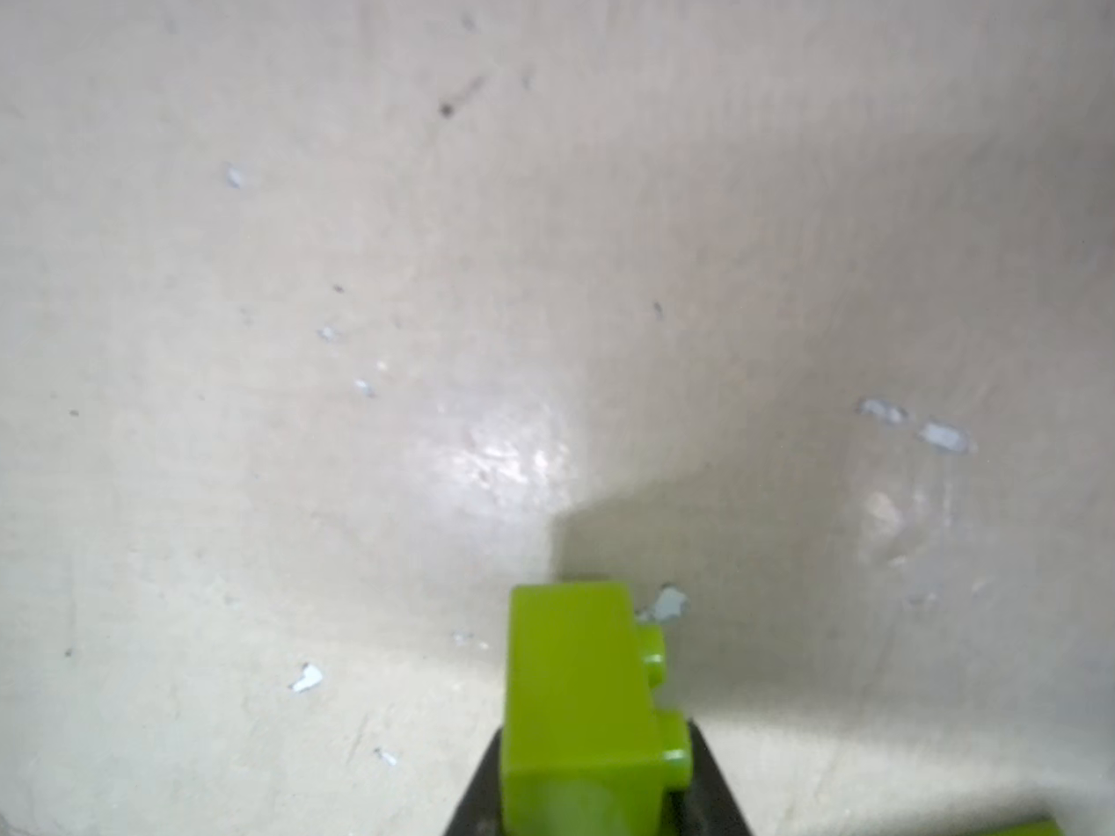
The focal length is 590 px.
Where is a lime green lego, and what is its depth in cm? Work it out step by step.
Pixel: (597, 759)
Endpoints: (500, 772), (691, 772)
Size in pixels = 691 - 500 = 191 px
Physical size ≈ 2.3 cm
Distance from the camera = focal length × physical size / size in pixels = 590 × 2.3 / 191 = 7.1 cm
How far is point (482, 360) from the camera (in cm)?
9.9
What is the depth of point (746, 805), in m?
0.119
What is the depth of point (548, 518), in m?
0.107
